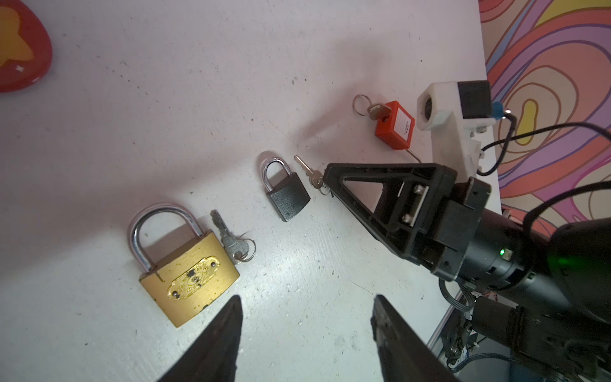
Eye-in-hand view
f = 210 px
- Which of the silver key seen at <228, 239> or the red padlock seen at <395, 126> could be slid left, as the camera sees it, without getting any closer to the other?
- the silver key
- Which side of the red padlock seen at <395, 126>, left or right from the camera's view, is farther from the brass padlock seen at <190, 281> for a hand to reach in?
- right
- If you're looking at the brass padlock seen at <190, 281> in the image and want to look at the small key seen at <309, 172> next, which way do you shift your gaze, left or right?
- right
